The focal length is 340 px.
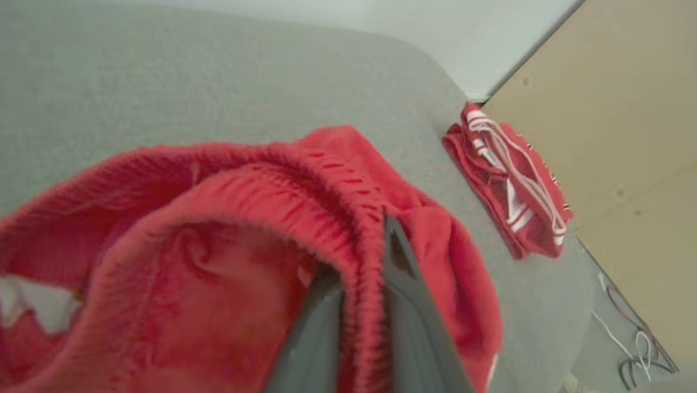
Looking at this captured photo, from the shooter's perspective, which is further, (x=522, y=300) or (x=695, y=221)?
(x=695, y=221)

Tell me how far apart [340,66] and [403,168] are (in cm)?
13.9

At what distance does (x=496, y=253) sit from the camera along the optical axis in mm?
328

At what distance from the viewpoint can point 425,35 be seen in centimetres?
77.9

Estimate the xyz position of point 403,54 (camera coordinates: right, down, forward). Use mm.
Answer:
(82, -207, 499)

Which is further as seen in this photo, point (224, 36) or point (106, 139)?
point (224, 36)

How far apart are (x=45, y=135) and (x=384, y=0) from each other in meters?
0.613

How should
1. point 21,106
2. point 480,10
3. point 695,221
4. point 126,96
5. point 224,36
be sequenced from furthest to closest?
point 695,221, point 480,10, point 224,36, point 126,96, point 21,106

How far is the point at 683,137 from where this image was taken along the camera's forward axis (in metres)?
0.916

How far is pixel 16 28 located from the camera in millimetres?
203

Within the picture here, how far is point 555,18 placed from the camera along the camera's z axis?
104.2 cm

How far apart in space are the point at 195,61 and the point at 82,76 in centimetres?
7.7

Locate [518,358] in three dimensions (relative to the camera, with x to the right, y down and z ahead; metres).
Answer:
(0.151, 0.144, 0.279)

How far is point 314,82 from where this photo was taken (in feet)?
1.054

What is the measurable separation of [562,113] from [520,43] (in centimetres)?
28.3

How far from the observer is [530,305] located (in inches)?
12.74

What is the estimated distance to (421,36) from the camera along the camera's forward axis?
2.551 feet

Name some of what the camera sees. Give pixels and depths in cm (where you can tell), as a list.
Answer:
- garment (183, 280)
- wooden panel (680, 128): 91.8 cm
